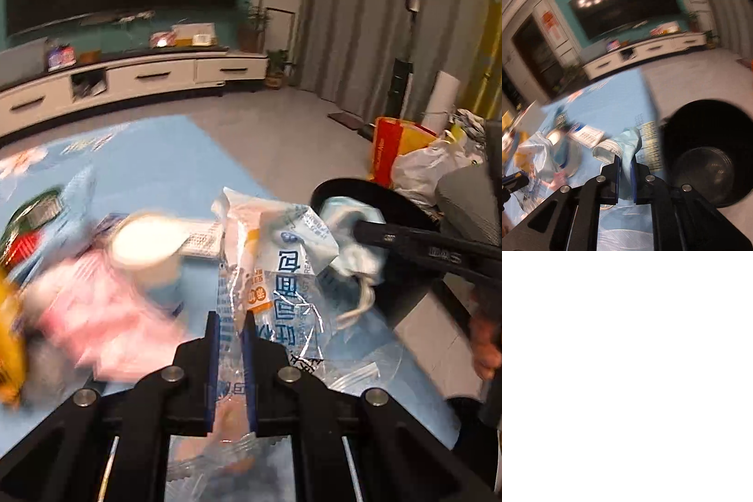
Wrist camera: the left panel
Pick the nearer of the black trash bin @ x=388, y=198 and the mask @ x=351, y=216. Answer: The mask.
If I'm looking through this camera, how far away is the blue tablecloth @ x=158, y=165? (in mm) Answer: 395 mm.
Is the paper cup @ x=148, y=249 less than 290 mm away from where the picture was taken? Answer: Yep.
the green packet @ x=33, y=216 or point x=73, y=254 nearer to camera Answer: Point x=73, y=254.
